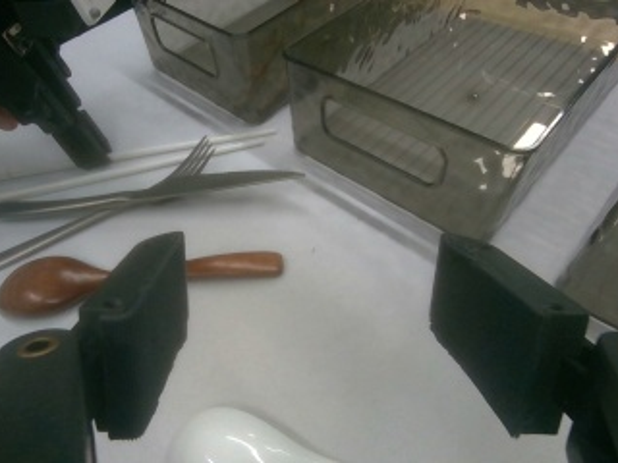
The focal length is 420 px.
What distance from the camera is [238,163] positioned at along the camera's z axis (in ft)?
1.02

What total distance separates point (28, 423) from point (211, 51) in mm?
303

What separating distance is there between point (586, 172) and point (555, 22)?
172 mm

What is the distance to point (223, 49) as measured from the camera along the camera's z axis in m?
0.29

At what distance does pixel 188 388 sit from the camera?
0.21m

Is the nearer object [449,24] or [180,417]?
[180,417]

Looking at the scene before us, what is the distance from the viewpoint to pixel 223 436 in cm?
19.0

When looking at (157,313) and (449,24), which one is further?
(449,24)

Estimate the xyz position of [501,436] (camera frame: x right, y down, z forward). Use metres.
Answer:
(0.085, 0.092, 0.194)

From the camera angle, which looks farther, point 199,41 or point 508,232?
point 199,41

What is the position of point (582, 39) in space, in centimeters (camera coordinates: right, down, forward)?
(22.8, -16.1, 37.2)

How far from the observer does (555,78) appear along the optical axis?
13.69 inches

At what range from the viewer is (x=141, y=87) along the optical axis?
37.9cm

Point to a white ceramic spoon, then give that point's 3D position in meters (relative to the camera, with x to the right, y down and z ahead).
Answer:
(234, 438), at (-0.034, 0.095, 0.189)

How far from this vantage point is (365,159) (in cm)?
26.6

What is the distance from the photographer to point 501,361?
8.0 centimetres

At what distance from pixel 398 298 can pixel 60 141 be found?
25.4 centimetres

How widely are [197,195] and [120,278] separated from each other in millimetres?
225
